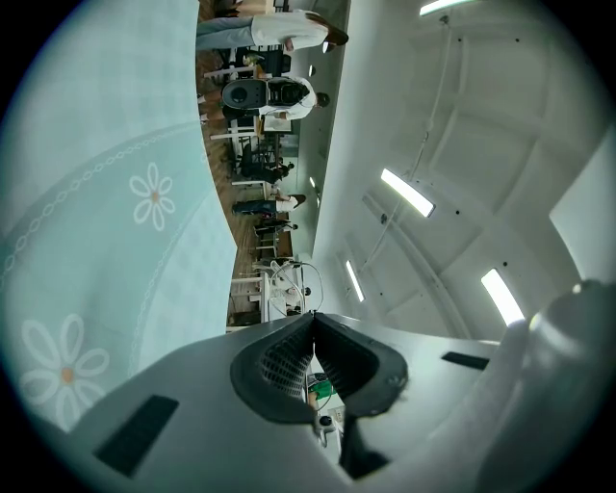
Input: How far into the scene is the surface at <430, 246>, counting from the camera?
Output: Approx. 2.29 m.
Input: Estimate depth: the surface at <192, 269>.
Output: Approx. 0.39 m.
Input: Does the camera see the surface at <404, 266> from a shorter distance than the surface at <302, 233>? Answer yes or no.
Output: Yes.
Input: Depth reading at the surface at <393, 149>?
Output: Approx. 2.82 m.
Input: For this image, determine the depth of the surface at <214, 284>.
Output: Approx. 0.53 m.
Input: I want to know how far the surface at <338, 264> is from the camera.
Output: Approx. 5.54 m.
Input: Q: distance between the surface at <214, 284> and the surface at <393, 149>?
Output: Approx. 4.08 m.
